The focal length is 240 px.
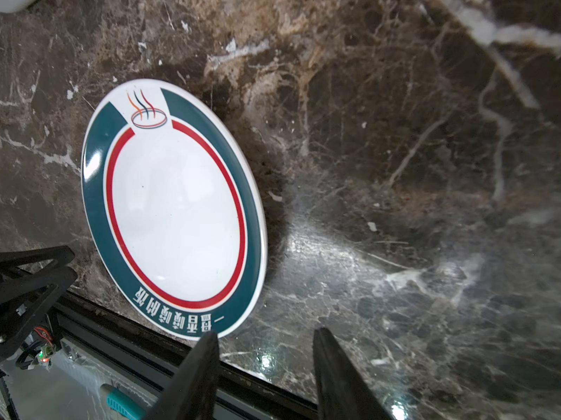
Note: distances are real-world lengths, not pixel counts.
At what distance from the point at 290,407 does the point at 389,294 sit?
5.03 inches

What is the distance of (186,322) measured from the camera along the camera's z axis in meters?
0.189

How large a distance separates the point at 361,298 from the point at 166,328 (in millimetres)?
160

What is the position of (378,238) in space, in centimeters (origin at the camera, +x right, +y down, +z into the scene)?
(5.2, 1.4, 13.0)

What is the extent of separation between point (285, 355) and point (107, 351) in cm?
26.1

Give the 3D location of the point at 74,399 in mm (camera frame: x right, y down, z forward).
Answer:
(-343, 296, 373)

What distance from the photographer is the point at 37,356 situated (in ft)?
1.107

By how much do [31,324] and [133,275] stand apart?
0.096m

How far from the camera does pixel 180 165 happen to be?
170mm

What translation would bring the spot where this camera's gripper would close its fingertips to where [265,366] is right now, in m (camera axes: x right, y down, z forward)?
(-0.006, 0.066, 0.092)

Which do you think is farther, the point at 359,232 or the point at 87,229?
the point at 87,229

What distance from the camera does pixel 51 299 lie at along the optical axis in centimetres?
20.5

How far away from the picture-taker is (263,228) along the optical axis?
133mm

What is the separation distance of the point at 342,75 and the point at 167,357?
0.930 feet

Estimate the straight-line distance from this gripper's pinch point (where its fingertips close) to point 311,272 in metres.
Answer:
0.063

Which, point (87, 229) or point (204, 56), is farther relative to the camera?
point (87, 229)

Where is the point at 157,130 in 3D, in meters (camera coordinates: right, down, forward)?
(-0.088, -0.053, 0.163)

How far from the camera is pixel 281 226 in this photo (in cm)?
15.1

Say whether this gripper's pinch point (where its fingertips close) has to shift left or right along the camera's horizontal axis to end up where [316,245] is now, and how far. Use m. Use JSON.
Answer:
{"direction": "right", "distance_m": 0.028}

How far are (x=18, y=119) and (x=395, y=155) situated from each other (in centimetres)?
38.4

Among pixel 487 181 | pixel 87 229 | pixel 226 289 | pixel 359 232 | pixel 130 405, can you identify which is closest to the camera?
pixel 487 181

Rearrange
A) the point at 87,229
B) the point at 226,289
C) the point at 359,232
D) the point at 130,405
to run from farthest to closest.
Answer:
the point at 130,405, the point at 87,229, the point at 226,289, the point at 359,232

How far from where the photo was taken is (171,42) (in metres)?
0.151

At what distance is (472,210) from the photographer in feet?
0.366

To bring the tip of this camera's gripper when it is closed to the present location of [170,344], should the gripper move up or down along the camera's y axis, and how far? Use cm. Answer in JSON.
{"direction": "down", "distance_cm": 8.3}

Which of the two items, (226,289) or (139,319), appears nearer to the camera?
(226,289)

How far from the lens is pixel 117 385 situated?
29.0 cm
